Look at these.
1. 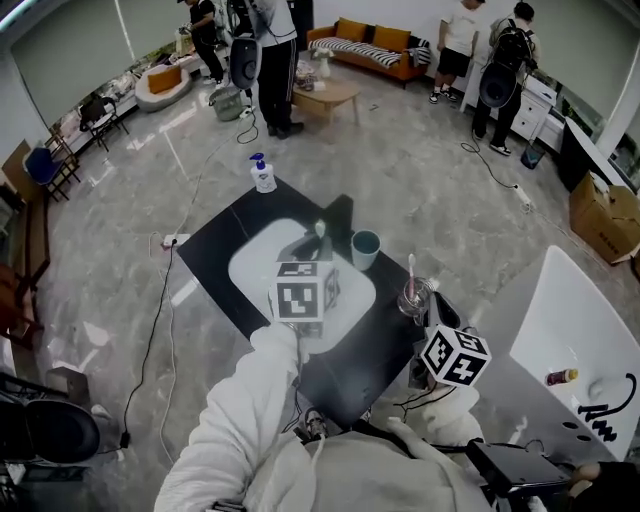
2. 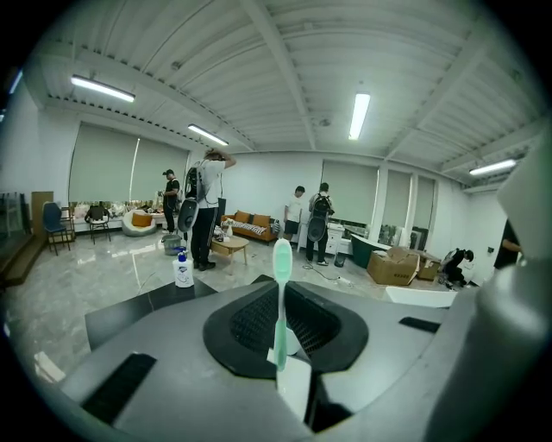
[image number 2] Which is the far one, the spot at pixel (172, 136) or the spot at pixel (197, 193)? I think the spot at pixel (172, 136).
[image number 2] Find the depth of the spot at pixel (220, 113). Looks like 2.18 m.
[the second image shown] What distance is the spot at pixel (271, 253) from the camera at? It's roughly 2.85 m from the lens.
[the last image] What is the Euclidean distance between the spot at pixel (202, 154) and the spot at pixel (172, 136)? Around 1.24 m.
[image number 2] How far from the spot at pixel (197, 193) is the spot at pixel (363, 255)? Roughly 3.28 m.
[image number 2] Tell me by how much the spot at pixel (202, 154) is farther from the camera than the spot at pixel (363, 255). 1.53 m more distance.
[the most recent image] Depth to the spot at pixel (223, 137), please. About 3.31 m.
